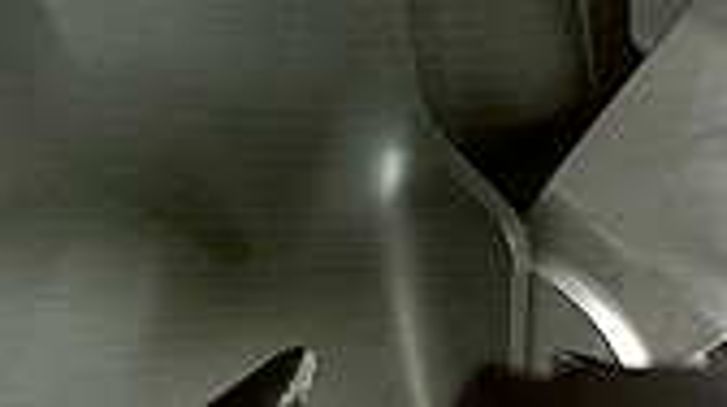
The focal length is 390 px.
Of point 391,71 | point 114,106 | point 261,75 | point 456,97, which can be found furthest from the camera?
point 456,97

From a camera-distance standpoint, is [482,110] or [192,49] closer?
[192,49]

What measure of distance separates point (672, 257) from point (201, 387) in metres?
0.170

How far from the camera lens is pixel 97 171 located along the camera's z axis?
11.1 centimetres

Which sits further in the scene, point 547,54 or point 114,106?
point 547,54

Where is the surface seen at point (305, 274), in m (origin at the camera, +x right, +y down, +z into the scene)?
(-0.021, 0.024, 0.152)

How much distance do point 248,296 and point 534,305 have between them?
0.393ft

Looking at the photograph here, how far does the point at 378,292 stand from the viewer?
171 mm

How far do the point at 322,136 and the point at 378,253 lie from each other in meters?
0.055

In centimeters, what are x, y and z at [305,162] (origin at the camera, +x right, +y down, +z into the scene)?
(-2.0, -2.0, 14.5)

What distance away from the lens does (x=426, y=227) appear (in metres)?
0.165

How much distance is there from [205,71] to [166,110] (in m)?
0.017

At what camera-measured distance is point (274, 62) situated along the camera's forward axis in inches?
5.27

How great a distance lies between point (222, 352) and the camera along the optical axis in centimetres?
14.0

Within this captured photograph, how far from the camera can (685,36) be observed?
0.115 metres

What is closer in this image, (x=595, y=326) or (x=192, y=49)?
(x=192, y=49)

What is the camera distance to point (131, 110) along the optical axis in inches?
4.47

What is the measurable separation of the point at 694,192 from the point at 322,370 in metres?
0.148

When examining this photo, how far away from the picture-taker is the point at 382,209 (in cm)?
16.4

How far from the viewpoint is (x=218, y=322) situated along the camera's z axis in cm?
13.7

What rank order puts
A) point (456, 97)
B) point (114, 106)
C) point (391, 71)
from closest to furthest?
point (114, 106), point (391, 71), point (456, 97)

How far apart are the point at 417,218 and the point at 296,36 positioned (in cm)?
8.5

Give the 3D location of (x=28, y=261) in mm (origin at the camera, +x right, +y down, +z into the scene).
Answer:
(-90, 13, 106)
